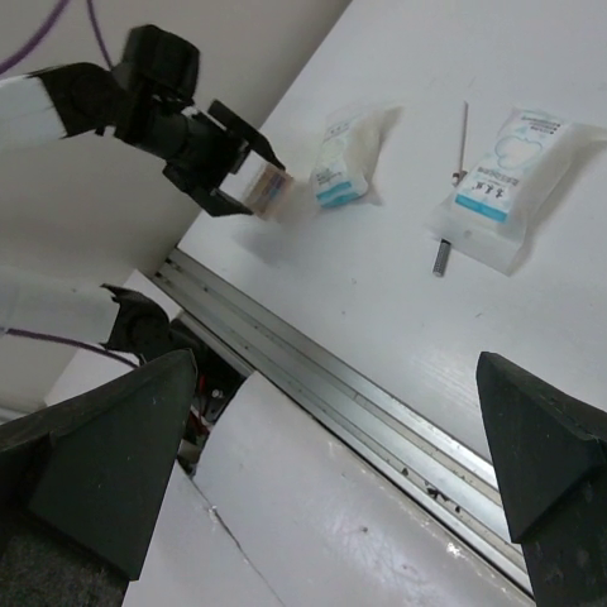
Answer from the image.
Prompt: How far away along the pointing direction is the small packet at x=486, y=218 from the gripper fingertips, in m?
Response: 0.292m forward.

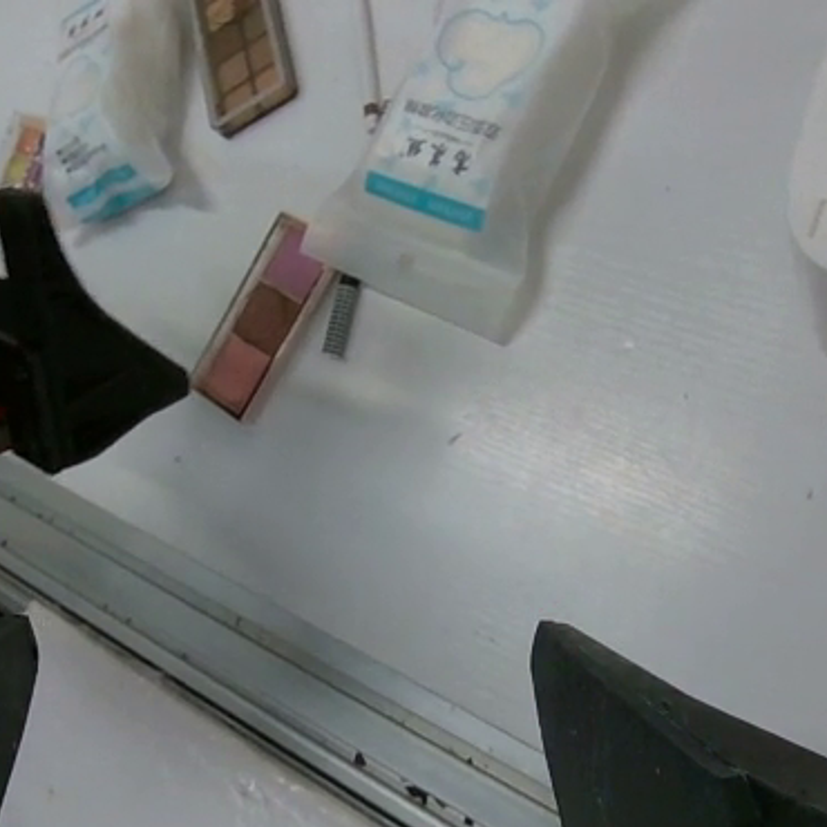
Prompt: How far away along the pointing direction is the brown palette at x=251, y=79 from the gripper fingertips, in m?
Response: 0.417m forward.

